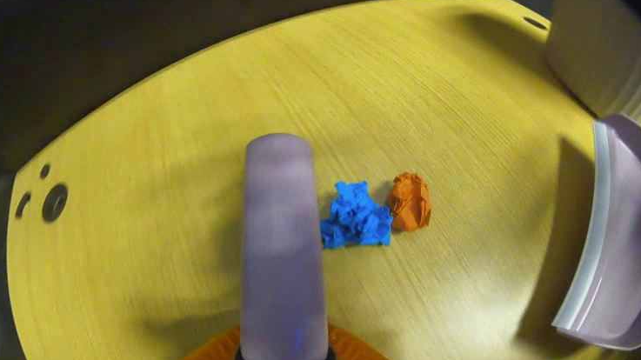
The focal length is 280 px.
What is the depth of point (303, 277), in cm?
11.2
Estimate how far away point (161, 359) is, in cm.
15.4
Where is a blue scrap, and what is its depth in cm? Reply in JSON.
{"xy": [357, 223], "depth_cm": 16.1}
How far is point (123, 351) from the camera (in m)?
0.158
